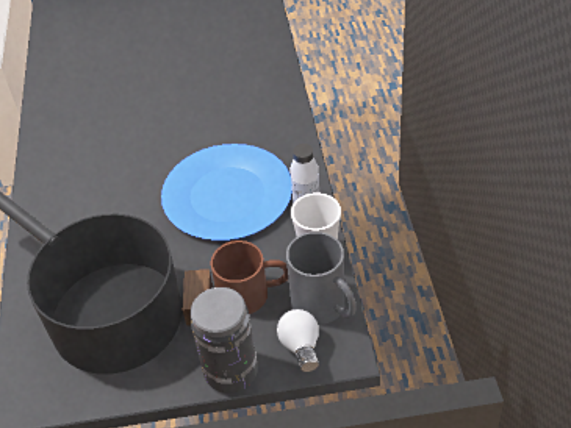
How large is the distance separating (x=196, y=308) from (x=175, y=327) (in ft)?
0.529

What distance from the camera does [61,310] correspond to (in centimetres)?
127.9

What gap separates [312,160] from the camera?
1303mm

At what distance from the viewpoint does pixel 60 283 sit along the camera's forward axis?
4.200 ft

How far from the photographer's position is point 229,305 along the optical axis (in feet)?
3.575

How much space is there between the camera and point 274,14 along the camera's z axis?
1746 millimetres

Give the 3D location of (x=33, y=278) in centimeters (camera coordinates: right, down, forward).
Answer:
(-35.1, 9.1, 119.9)

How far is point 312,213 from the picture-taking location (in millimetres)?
1291

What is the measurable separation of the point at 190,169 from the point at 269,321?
33.3 cm

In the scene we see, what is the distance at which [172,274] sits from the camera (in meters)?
1.194

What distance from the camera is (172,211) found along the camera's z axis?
138.4cm

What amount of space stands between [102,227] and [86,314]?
13.1 cm

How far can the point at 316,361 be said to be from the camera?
1.157m

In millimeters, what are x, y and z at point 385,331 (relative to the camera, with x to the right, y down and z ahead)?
(249, 295, 2192)

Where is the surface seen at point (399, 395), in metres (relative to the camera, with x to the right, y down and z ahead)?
(0.080, 0.128, 0.621)

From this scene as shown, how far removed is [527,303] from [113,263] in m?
0.708

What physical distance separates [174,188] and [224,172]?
8.9cm

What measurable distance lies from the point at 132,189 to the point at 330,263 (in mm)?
393
